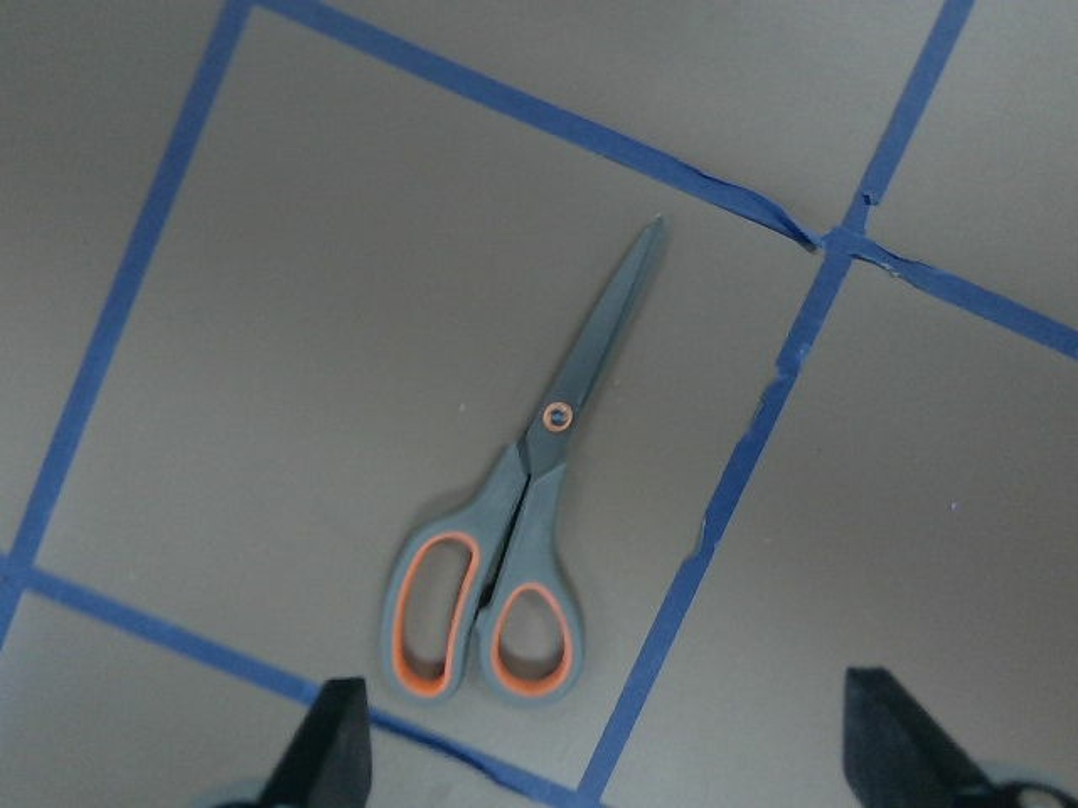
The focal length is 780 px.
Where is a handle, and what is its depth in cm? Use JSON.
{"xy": [529, 568], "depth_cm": 29.3}
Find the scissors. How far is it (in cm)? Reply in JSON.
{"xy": [502, 529], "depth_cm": 29.4}
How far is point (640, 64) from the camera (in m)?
0.289
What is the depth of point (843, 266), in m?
0.294
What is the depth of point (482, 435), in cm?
30.0
